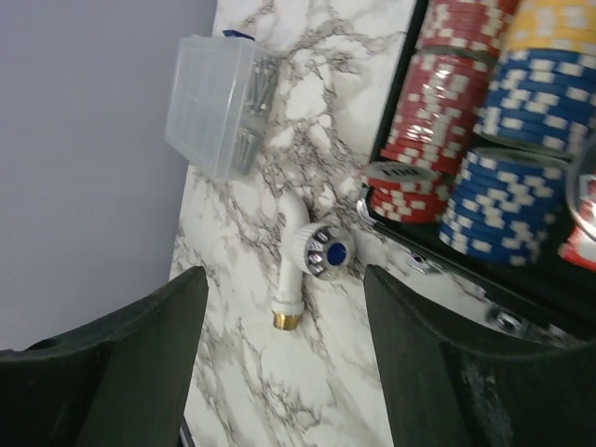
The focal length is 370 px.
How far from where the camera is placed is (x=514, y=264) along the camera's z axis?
13.5 centimetres

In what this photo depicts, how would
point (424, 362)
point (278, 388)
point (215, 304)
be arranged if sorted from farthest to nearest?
point (215, 304) → point (278, 388) → point (424, 362)

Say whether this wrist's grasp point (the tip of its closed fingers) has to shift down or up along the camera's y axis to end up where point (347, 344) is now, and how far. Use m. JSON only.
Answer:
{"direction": "down", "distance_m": 0.065}

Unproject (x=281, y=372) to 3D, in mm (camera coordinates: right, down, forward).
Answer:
(-17, 131, 325)

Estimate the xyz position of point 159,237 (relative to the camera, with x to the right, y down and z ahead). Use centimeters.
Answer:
(-24.3, 2.0, 62.9)

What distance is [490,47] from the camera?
0.488ft

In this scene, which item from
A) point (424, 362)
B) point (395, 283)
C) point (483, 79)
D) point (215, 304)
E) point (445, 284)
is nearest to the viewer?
point (424, 362)

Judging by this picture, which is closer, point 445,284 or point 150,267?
point 445,284

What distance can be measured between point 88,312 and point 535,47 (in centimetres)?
69.3

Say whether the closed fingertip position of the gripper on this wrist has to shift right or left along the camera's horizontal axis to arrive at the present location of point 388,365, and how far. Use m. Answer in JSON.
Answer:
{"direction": "right", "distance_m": 0.032}

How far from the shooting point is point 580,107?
12.1 centimetres

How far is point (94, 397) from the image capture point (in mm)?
66

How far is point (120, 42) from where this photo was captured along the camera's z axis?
1.643ft

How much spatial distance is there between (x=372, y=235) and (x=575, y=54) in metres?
0.147

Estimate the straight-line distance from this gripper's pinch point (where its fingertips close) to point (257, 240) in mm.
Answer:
224

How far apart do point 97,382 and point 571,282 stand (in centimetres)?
14.3

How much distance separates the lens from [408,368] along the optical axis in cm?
8.9

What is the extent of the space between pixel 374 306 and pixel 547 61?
0.101 meters

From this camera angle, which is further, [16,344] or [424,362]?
[16,344]

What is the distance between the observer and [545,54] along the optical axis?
0.399 ft

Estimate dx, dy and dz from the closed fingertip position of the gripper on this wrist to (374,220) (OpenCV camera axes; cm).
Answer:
(4.6, -2.2, 4.8)

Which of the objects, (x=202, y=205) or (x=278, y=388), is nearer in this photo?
(x=278, y=388)

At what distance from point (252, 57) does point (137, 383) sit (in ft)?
1.010

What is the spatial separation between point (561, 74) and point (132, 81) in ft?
1.790

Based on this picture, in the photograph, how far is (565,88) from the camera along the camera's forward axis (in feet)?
0.394

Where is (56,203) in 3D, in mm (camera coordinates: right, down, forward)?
(-359, -32, 532)

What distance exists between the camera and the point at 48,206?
52.9 centimetres
